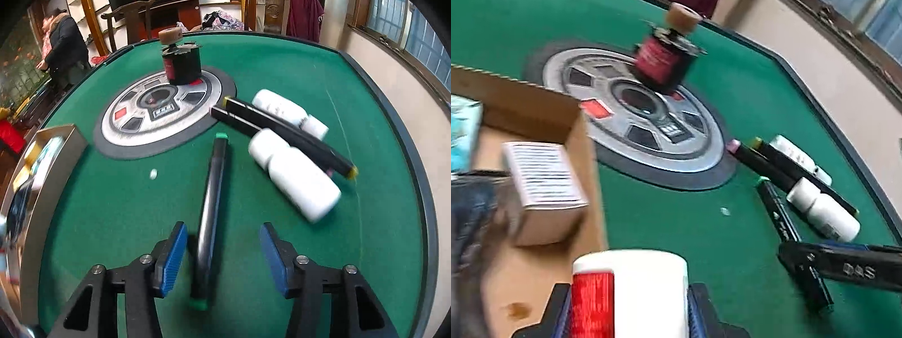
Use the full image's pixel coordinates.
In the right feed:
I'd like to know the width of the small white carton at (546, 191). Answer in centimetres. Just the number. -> 3.8
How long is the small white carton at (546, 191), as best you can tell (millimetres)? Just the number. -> 56
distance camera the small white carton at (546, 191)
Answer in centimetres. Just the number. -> 19.2
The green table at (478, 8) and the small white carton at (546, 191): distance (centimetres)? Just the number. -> 31.2
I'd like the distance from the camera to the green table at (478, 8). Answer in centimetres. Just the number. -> 38.2
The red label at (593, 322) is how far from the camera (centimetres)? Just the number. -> 9.8
